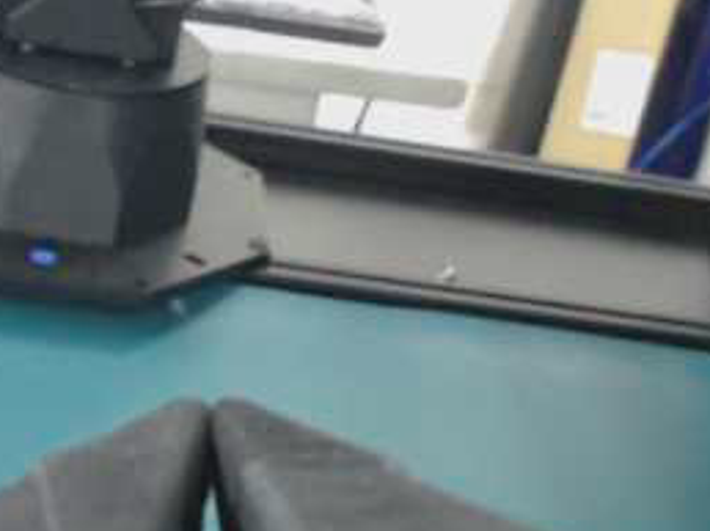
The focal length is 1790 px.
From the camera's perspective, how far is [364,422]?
2.504ft

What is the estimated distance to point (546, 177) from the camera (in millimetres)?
1035

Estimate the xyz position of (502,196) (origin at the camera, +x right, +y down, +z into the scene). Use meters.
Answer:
(0.082, -0.038, 1.030)

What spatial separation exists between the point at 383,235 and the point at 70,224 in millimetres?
193

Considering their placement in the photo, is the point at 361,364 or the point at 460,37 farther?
the point at 460,37

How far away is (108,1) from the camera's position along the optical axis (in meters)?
0.796

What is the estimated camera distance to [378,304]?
866 mm

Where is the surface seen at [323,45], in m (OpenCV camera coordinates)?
(-0.027, -0.183, 1.509)

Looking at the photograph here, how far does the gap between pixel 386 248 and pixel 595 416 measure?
0.168 metres

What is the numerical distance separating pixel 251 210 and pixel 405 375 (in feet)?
0.474

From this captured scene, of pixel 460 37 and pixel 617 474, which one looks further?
pixel 460 37

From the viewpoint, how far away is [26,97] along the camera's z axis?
2.634 feet

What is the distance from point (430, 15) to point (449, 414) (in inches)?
35.34

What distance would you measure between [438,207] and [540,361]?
0.564 feet

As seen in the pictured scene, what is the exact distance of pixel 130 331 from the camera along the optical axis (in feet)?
2.565

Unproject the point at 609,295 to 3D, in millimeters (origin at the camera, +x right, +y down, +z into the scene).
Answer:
(131, 16, 950)

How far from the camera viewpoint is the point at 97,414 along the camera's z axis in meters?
0.718

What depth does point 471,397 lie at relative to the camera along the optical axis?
80.6 centimetres

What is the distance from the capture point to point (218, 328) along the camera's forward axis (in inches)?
31.63

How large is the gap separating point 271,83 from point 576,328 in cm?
62.9
